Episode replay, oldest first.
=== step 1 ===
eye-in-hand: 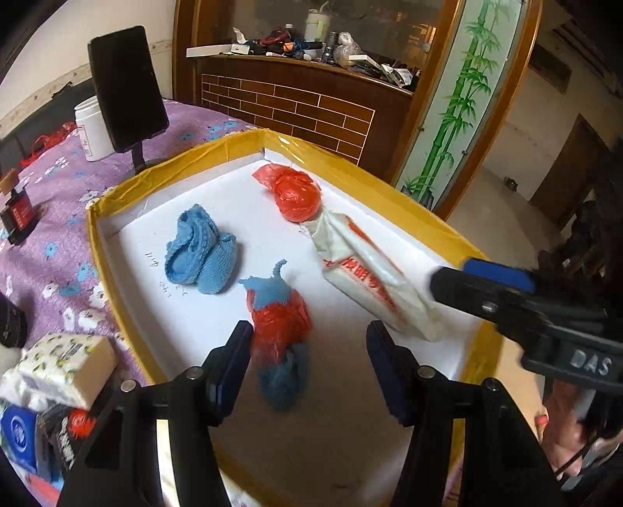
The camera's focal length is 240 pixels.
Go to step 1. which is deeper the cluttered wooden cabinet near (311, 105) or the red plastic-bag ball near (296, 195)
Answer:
the cluttered wooden cabinet
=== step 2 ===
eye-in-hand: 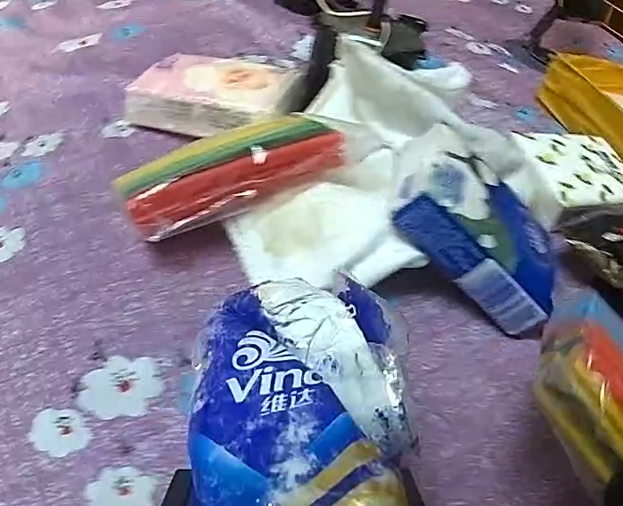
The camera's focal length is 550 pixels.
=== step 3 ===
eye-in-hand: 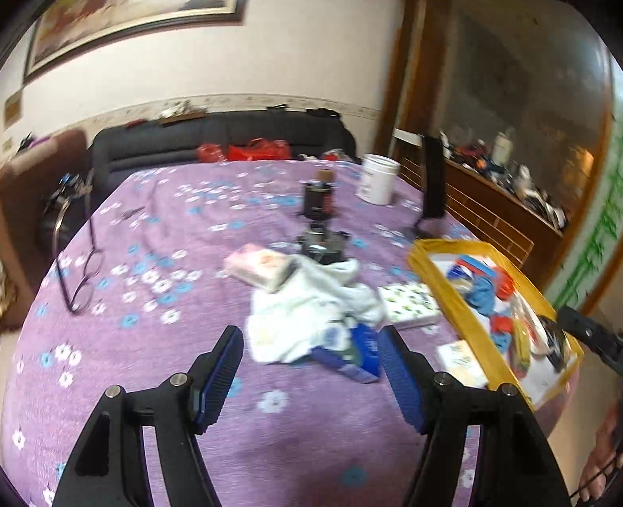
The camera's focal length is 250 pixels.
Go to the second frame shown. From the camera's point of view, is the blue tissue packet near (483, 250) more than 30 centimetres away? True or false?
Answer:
false
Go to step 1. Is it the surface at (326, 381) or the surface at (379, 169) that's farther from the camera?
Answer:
the surface at (379, 169)
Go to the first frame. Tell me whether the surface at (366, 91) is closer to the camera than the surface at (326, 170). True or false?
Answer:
false
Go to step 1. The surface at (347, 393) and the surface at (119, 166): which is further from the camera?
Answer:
the surface at (119, 166)
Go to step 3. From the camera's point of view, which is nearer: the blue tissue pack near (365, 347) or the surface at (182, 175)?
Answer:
the blue tissue pack near (365, 347)
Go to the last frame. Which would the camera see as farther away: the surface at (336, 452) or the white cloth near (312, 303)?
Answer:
the white cloth near (312, 303)
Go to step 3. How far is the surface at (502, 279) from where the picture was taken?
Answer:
about 32.9 centimetres
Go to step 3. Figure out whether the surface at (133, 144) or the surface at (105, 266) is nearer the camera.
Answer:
the surface at (105, 266)
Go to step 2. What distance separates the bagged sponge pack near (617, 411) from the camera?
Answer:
about 9.9 centimetres
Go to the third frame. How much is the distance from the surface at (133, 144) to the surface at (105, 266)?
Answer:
about 131.9 centimetres
